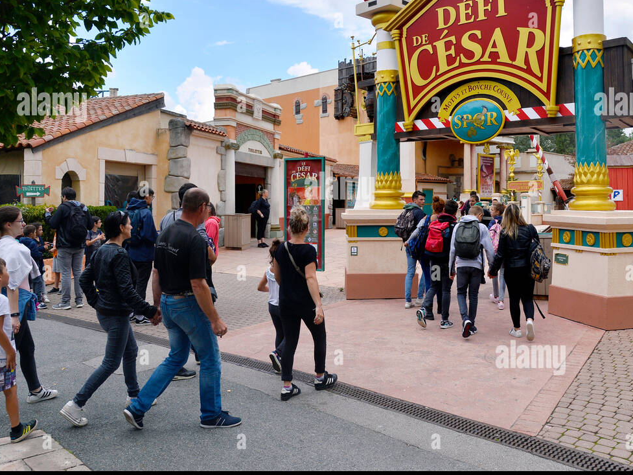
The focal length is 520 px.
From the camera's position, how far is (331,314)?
8.34m

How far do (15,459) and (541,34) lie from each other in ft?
27.0

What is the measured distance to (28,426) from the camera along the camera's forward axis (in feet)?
13.4

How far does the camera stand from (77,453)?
150 inches

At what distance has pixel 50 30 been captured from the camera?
193 inches

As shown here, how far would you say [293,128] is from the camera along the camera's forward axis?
38.2 m

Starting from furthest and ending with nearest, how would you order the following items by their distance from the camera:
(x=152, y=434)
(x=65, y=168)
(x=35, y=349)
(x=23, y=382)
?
(x=65, y=168), (x=35, y=349), (x=23, y=382), (x=152, y=434)

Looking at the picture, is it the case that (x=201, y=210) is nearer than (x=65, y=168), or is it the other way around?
(x=201, y=210)

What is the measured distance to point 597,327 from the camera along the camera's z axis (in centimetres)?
703

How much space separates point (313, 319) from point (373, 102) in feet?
31.7

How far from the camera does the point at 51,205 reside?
1218cm

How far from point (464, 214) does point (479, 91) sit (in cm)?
267

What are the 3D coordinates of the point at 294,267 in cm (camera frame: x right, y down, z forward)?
(-20, 27, 477)

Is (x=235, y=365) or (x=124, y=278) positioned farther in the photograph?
(x=235, y=365)

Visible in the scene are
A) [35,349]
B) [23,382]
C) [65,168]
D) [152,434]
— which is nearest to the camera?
[152,434]

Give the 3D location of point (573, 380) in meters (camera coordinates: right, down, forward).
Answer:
(2.55, 1.41, 5.13)

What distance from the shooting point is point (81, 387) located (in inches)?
203

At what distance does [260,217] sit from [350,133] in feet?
54.7

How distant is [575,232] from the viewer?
7382mm

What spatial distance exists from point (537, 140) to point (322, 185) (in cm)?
1642

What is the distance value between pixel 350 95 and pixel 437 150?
652 cm

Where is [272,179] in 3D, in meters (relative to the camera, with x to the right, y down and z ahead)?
(-1.77, -2.34, 21.11)

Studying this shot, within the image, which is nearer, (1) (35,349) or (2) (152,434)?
(2) (152,434)
